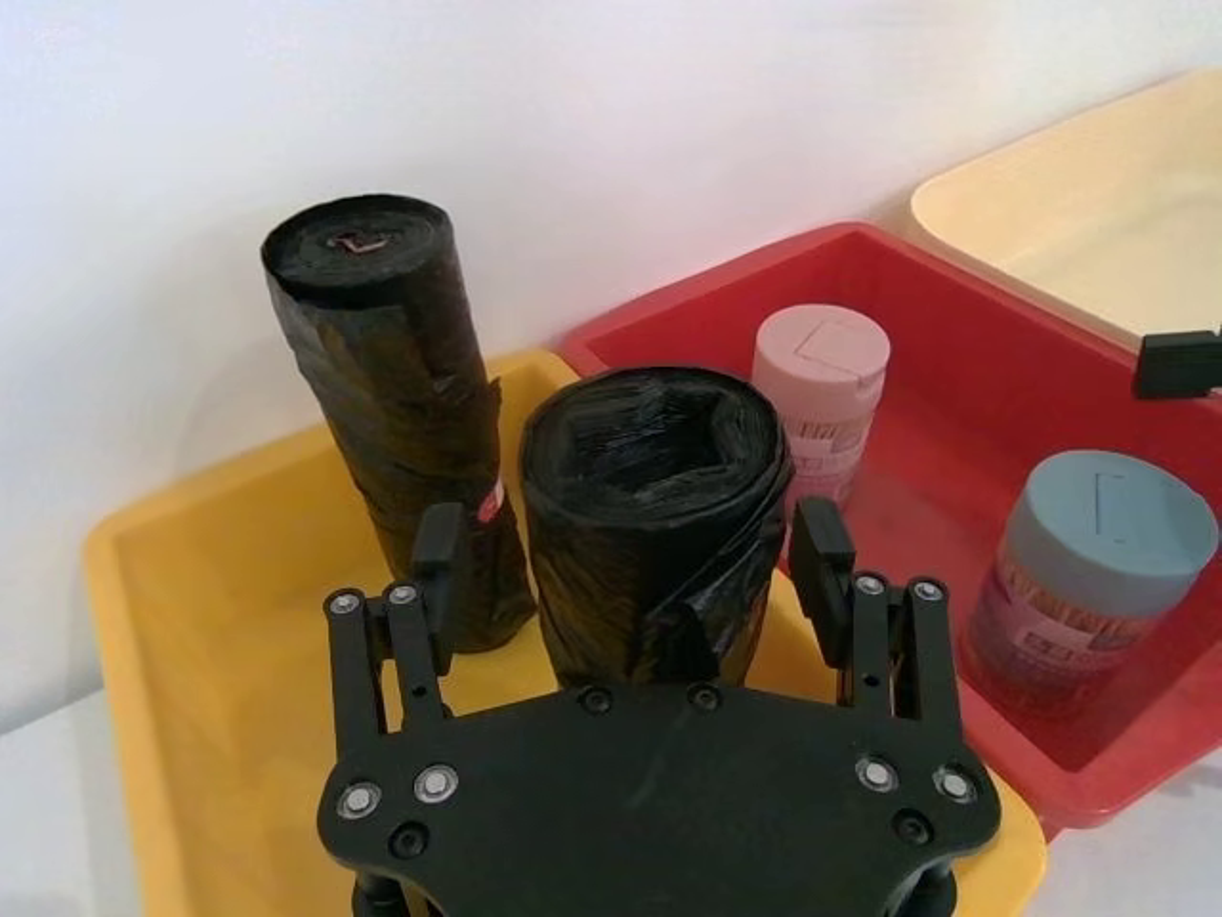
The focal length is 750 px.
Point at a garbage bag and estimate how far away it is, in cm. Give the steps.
Pixel: (659, 459)
Edges: (528, 528), (784, 525)
Size in the image = sqrt((784 - 528)^2 + (528 - 525)^2) = 256 px
Actual size ≈ 4.4 cm
Depth = focal length * actual size / size in the image = 750 * 4.4 / 256 = 12.9 cm
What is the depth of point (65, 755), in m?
0.269
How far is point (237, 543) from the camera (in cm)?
27.7
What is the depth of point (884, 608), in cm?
13.2
